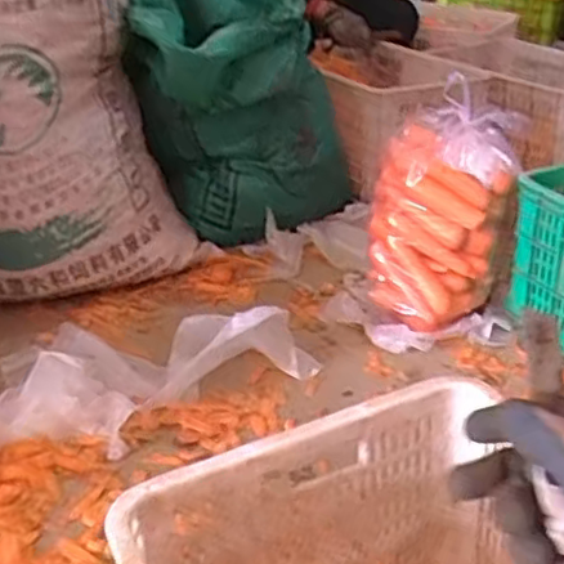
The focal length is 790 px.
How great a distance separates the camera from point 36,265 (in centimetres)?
138.5

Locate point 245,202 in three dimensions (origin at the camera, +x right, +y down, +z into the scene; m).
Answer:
(-0.065, -0.153, 1.579)

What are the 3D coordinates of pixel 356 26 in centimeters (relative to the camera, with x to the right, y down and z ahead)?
(18.6, -62.5, 194.8)

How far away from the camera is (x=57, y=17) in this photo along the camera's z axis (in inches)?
51.18

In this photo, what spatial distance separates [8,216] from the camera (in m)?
1.348

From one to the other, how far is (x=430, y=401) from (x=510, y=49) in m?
1.749

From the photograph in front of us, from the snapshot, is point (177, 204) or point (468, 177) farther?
point (177, 204)

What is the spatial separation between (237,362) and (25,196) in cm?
43.0

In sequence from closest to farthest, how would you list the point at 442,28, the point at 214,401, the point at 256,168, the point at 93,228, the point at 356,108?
the point at 214,401, the point at 93,228, the point at 256,168, the point at 356,108, the point at 442,28

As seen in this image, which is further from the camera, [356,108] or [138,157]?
[356,108]

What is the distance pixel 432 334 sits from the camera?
1275 millimetres

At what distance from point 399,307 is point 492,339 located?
167 millimetres

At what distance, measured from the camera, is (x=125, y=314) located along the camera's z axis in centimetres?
142.8

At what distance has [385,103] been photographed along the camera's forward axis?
5.554ft

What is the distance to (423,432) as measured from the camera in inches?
30.04

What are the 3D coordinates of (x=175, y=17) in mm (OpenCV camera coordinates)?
(-193, -503, 1574)

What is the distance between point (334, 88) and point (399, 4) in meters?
0.855

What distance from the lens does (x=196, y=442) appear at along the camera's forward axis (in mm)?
1109

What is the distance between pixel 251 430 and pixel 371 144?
83.0 centimetres

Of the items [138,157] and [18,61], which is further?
[138,157]

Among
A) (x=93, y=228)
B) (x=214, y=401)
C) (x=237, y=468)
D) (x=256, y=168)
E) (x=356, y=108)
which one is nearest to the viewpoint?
(x=237, y=468)

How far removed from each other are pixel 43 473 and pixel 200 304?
17.99 inches

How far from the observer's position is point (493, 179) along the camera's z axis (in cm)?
123.7
